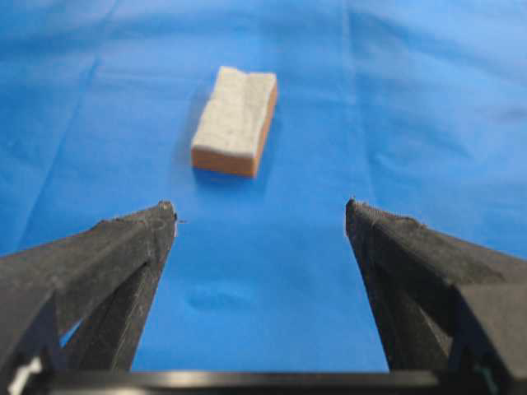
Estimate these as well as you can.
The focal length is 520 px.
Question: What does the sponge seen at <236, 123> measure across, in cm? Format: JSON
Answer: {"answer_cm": 6.1}

